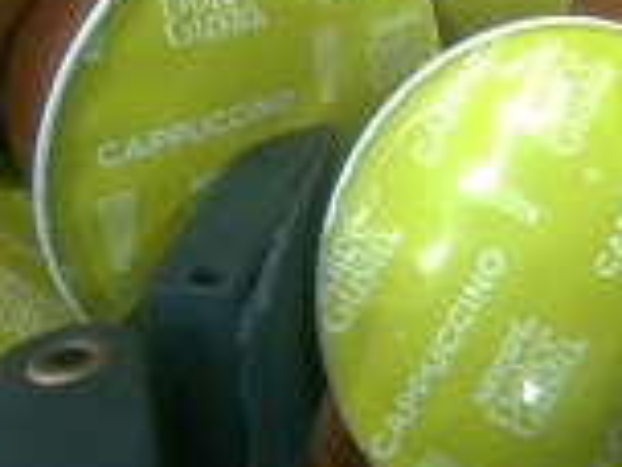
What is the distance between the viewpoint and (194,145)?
0.09 metres

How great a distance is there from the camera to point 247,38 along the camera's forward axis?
0.09 metres

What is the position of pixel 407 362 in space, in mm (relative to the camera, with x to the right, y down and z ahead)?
(9, 12, 81)

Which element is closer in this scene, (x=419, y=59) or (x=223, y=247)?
(x=223, y=247)

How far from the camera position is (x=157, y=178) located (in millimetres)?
90

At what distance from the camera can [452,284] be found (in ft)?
0.26

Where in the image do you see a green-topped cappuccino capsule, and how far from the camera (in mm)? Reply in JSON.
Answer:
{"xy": [550, 276], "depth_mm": 78}

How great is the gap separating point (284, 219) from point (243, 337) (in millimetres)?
13

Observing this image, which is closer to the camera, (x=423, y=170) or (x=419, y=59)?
(x=423, y=170)

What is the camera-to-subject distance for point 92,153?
0.283 feet

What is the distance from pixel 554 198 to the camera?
0.253ft

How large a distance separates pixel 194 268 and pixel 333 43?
0.04 m

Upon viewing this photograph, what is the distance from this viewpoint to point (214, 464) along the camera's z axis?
72mm

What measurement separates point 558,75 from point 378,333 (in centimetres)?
2.8

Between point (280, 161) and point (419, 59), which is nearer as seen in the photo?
point (280, 161)

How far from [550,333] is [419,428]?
15mm

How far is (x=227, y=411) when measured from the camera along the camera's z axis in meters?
0.07

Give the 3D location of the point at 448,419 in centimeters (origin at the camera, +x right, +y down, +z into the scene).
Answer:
(1.3, 1.7, 8.2)
